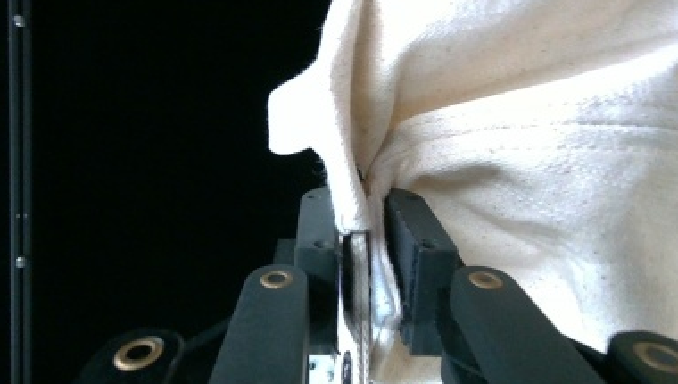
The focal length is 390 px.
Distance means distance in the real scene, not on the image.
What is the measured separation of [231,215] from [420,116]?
1.103 meters

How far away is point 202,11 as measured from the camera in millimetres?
1045

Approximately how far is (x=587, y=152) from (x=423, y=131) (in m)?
0.054

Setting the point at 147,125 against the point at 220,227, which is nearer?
the point at 147,125

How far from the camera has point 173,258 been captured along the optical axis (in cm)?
110.1

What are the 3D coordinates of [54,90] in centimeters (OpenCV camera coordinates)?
(-65.9, -23.6, 87.0)

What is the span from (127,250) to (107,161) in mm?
245

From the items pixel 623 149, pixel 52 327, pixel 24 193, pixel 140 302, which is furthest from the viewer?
pixel 140 302

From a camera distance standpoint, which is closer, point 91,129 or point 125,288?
point 91,129

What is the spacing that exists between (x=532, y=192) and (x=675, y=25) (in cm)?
7.3

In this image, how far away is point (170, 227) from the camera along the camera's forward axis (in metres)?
1.082

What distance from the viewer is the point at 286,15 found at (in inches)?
46.60

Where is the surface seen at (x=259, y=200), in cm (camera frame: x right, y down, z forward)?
(-25.1, 2.8, 121.4)

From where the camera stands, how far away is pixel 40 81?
0.850 metres

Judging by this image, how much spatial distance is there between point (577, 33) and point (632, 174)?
0.054 m

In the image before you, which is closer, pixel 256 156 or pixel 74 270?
pixel 74 270

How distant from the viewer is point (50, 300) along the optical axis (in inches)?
36.57

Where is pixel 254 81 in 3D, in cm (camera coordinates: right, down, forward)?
(-25.5, -33.2, 115.5)

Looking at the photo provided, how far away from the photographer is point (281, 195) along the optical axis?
1255mm

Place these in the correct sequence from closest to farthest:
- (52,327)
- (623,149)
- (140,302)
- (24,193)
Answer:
1. (623,149)
2. (24,193)
3. (52,327)
4. (140,302)

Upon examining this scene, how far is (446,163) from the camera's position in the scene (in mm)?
134

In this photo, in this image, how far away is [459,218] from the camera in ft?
0.489

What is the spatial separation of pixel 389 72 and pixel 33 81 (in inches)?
40.78
